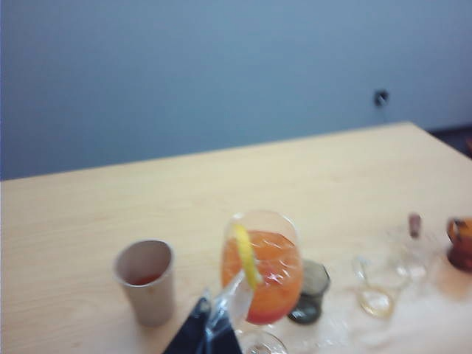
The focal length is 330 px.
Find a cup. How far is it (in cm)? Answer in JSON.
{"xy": [143, 269], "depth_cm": 45.2}
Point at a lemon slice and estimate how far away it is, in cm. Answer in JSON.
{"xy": [245, 247], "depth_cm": 25.3}
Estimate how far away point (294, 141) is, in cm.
86.5
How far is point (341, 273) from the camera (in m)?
0.51
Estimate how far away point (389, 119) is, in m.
2.35
